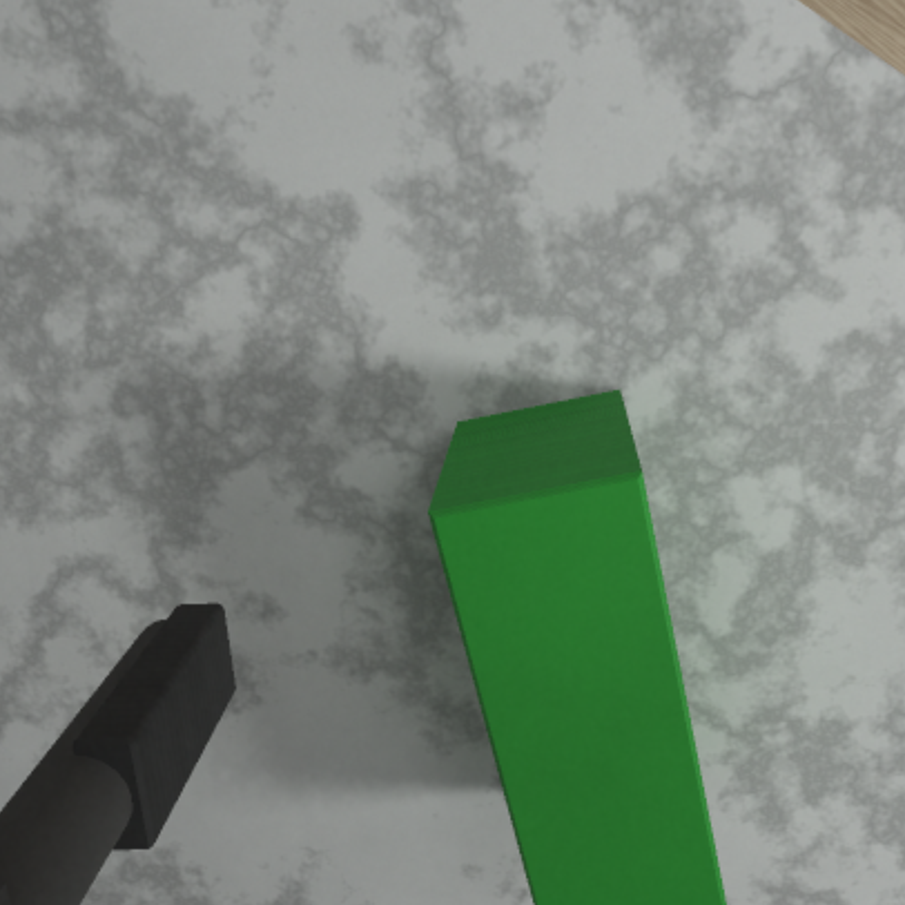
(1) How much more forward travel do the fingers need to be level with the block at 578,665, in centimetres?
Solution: Approximately 7.3 cm.
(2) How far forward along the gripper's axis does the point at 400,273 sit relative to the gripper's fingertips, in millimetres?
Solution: Close to 141 mm.
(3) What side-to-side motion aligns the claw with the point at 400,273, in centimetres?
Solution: From here, 4.7 cm to the left.
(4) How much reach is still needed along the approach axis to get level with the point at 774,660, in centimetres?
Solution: Around 14.0 cm to go.
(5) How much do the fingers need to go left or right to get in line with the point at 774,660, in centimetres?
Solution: 6.9 cm to the right to line up with the point at 774,660.
